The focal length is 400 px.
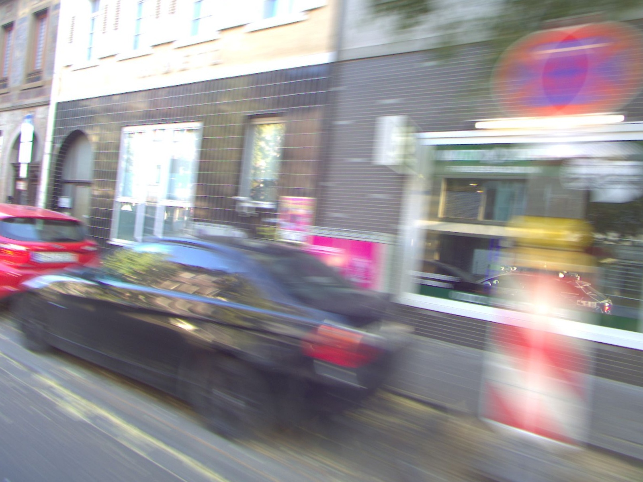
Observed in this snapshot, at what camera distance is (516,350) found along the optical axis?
5497 mm

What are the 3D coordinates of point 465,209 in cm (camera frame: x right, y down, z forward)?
(482, -100, 1329)

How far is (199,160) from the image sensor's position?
29.7ft

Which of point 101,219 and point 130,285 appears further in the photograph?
point 101,219

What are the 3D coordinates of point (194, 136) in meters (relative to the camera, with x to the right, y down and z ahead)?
(-2.98, -2.34, 9.38)

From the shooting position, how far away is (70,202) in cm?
1233

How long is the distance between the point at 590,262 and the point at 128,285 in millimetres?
9763

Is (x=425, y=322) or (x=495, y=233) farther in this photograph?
(x=495, y=233)

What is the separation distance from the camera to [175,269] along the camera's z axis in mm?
3587

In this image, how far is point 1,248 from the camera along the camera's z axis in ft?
17.0

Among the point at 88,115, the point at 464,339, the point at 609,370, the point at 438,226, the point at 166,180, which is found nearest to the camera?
the point at 609,370

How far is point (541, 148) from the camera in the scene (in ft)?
8.69

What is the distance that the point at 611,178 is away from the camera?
508 cm

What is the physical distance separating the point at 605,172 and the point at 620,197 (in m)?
0.36

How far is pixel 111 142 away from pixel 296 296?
32.8 feet

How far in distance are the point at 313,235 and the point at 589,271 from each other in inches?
275

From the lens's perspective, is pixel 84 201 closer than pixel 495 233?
No

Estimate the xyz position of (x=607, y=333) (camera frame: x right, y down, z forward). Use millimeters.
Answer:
(3638, 1141, 4996)

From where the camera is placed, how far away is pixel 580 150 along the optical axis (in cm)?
253

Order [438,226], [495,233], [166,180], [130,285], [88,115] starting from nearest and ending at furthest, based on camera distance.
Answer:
1. [130,285]
2. [438,226]
3. [166,180]
4. [495,233]
5. [88,115]

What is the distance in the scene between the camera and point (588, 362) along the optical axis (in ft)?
16.6

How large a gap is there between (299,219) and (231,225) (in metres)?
1.71

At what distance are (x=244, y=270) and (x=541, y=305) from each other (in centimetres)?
205
